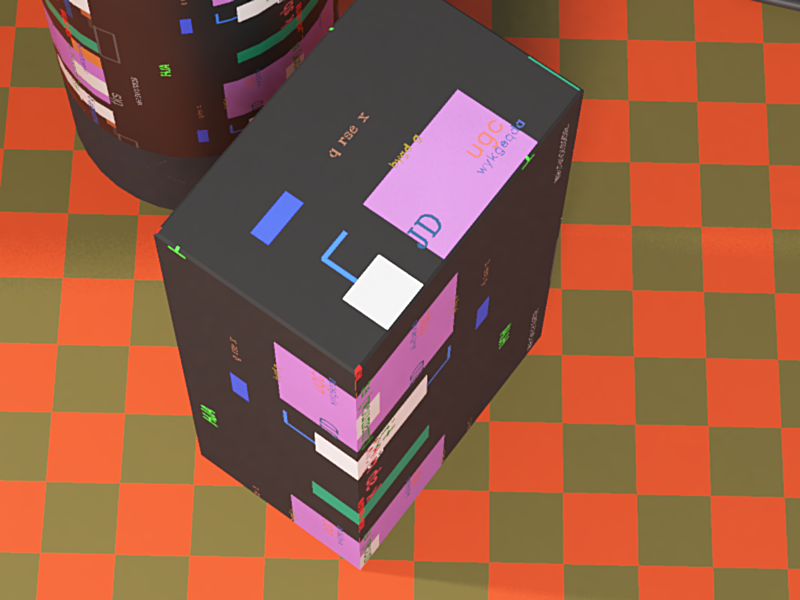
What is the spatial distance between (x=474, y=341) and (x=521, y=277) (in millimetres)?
22

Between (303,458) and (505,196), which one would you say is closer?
(505,196)

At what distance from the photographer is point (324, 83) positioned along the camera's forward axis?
0.573m

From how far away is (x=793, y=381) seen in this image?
72.0cm

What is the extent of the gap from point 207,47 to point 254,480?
5.24 inches

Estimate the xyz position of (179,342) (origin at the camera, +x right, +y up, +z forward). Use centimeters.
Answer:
(-5.9, -1.1, 62.0)

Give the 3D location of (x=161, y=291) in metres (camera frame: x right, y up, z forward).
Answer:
(-0.075, 0.003, 0.730)

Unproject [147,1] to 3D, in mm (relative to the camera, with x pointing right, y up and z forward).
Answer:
(-67, 79, 617)

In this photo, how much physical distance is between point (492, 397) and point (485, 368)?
0.039 m

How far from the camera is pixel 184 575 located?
69.4 cm

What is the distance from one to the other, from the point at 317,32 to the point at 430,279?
0.148 meters

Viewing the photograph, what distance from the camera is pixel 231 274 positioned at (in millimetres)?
553

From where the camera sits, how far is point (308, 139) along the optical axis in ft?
1.859

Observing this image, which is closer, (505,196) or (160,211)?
(505,196)

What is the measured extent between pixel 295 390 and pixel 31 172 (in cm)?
19.5

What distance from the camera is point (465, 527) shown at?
701mm

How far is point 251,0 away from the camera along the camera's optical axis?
0.628 meters

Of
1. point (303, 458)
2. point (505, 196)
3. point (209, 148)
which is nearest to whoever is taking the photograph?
point (505, 196)

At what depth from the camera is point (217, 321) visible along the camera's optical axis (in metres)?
0.581

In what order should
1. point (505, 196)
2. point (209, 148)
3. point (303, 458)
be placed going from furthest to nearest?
point (209, 148) > point (303, 458) > point (505, 196)

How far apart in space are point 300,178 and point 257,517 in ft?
0.556

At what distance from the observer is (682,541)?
70.0 cm
